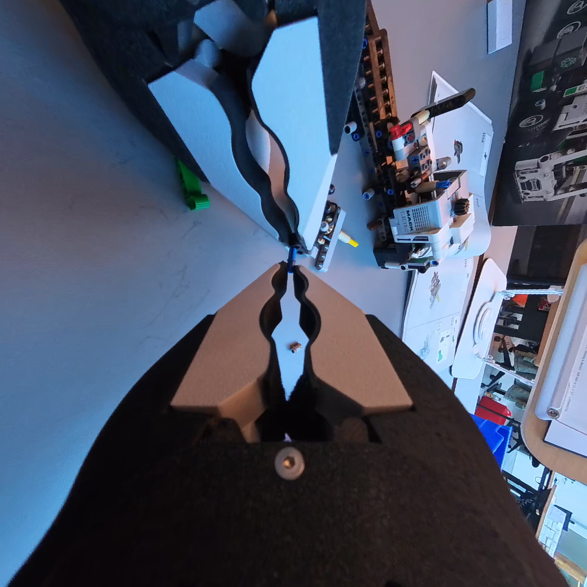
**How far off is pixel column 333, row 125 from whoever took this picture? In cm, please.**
9.3 cm

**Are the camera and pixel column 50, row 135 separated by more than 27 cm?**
No

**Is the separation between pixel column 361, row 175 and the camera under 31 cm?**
Yes

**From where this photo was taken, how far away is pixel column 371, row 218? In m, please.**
0.242 m

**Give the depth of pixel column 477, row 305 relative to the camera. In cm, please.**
45.1 cm

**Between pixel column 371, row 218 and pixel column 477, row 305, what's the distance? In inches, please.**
13.7 in

